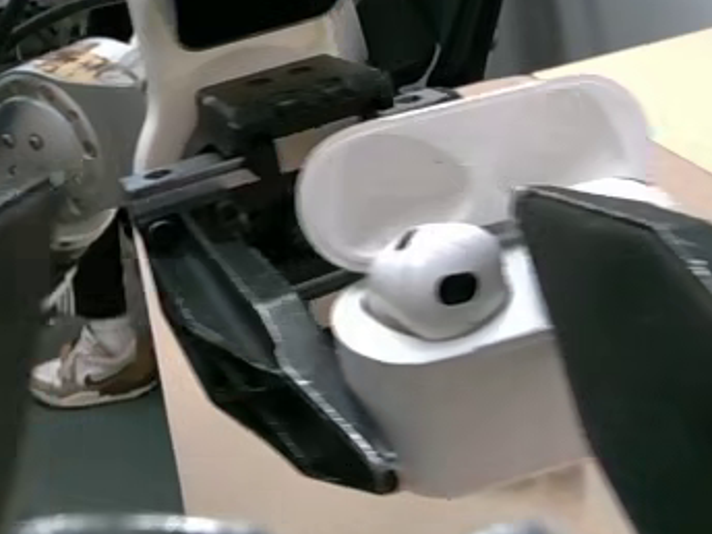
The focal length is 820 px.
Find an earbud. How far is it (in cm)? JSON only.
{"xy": [439, 278], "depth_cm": 10.0}
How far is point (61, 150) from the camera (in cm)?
26.5
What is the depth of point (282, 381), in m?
0.115
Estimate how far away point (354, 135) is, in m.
0.116
